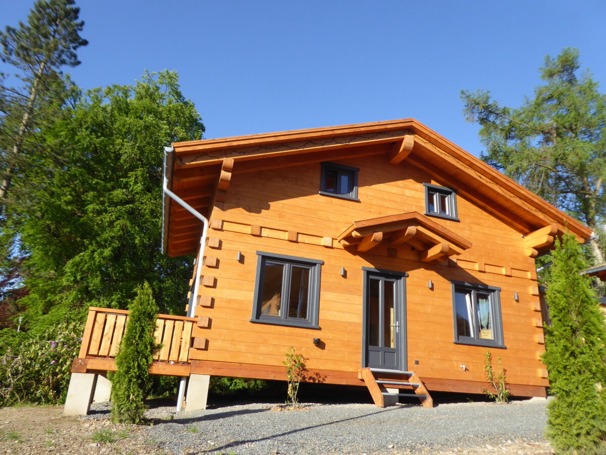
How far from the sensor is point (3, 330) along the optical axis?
44.5 feet

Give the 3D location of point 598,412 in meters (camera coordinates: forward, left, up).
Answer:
(4.68, -3.28, -2.05)

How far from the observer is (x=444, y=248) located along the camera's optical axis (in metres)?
9.45

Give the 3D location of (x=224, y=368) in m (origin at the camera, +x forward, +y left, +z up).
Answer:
(7.89, 1.46, -2.64)

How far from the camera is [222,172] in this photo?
28.0 feet

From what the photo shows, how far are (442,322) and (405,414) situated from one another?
3383 mm

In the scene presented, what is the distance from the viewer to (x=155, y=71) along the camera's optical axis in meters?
24.2

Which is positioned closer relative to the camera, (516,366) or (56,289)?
(516,366)

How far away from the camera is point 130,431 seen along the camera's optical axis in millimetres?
5324

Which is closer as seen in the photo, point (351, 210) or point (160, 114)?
point (351, 210)

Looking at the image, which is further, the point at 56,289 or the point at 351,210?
the point at 56,289

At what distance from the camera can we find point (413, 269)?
1006 cm

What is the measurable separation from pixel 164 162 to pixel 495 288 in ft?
27.5

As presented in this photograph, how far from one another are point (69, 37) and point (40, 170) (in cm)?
413

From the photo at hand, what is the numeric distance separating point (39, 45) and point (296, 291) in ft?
32.2

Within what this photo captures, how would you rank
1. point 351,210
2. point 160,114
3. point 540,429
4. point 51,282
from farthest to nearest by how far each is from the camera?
1. point 160,114
2. point 51,282
3. point 351,210
4. point 540,429

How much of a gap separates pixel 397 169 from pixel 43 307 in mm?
15121

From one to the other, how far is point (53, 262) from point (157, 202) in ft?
15.7

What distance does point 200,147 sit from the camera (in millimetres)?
8312

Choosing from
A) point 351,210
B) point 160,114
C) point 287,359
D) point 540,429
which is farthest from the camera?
point 160,114

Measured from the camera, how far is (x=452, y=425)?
5984 mm

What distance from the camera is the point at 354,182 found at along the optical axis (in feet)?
34.2

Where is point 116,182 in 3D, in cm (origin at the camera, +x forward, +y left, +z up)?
(1898, 837, 201)
